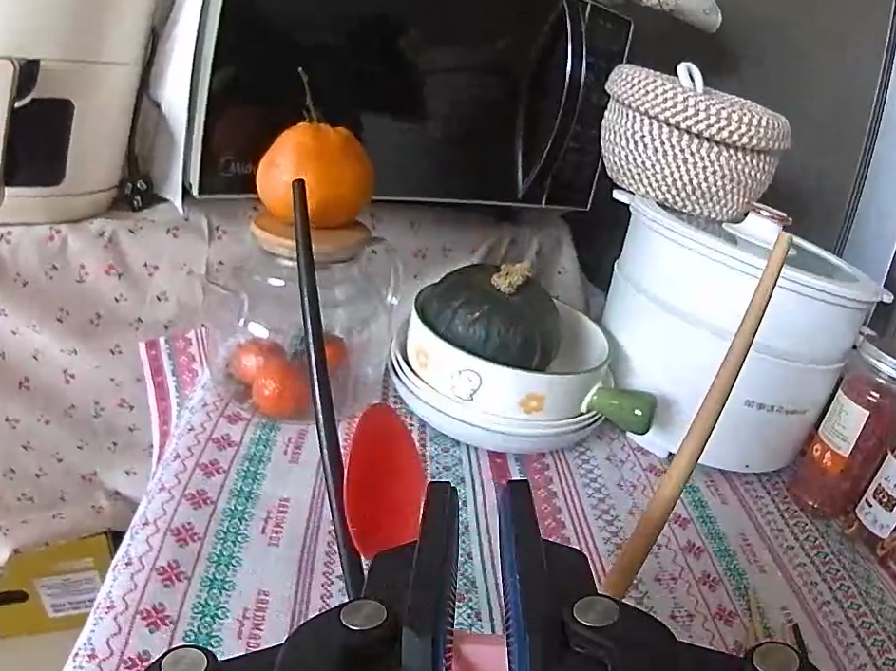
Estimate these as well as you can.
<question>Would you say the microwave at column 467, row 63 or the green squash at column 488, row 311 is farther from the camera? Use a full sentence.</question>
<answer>Given the microwave at column 467, row 63 and the green squash at column 488, row 311, the farther one from the lens is the microwave.</answer>
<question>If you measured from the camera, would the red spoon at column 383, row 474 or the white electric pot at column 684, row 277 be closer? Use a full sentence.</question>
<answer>In this photo, of the red spoon at column 383, row 474 and the white electric pot at column 684, row 277, the one closer to the camera is the red spoon.</answer>
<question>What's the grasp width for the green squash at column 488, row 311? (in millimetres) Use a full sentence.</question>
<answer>The width across the green squash at column 488, row 311 works out to 100 millimetres.</answer>
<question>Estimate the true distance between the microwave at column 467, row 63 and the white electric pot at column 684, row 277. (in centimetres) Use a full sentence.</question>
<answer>The direct distance between the microwave at column 467, row 63 and the white electric pot at column 684, row 277 works out to 29.6 centimetres.</answer>
